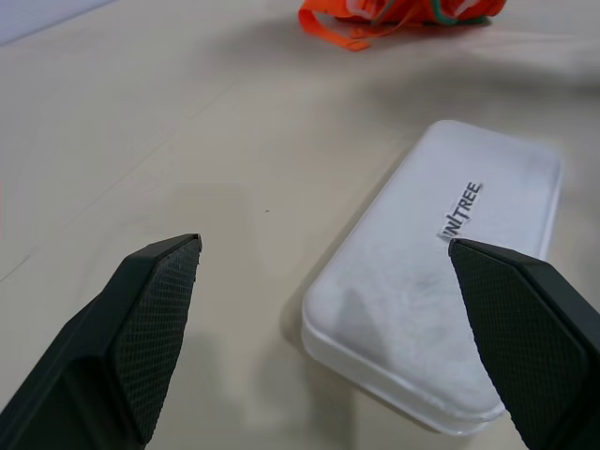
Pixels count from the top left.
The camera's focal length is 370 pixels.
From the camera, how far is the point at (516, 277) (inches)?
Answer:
2.9
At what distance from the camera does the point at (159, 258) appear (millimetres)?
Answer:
78
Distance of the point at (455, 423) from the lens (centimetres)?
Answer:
12.4
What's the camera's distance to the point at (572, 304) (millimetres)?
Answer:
65
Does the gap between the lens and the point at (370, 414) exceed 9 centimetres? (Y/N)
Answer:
Y
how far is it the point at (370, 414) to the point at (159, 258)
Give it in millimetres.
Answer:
112
